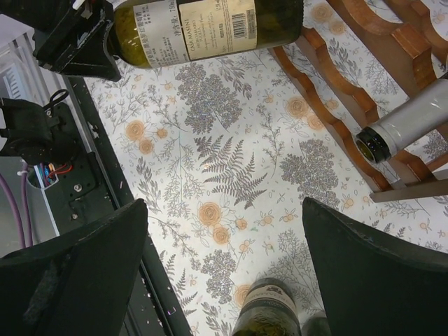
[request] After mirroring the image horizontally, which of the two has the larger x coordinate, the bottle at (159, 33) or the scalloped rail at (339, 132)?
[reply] the bottle
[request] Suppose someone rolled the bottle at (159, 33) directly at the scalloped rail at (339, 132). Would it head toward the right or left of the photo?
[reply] right
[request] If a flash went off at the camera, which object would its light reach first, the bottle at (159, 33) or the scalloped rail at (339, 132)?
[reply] the bottle
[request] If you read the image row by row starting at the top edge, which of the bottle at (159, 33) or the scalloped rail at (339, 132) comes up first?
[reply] the bottle
